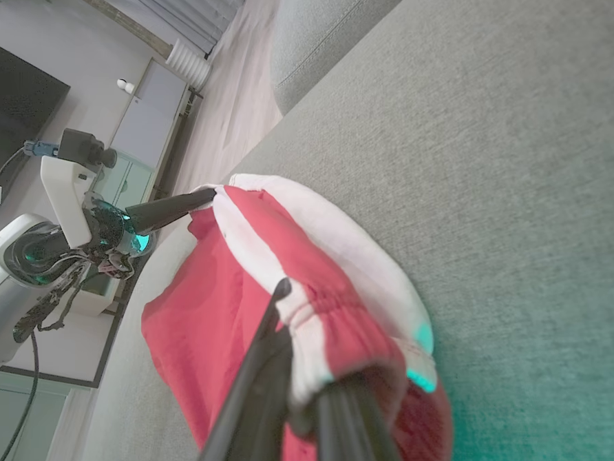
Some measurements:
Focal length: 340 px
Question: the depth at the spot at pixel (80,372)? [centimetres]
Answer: 193.1

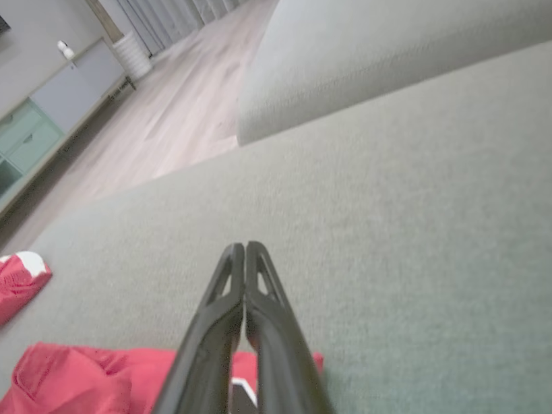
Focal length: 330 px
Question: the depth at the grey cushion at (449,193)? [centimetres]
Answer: 22.3

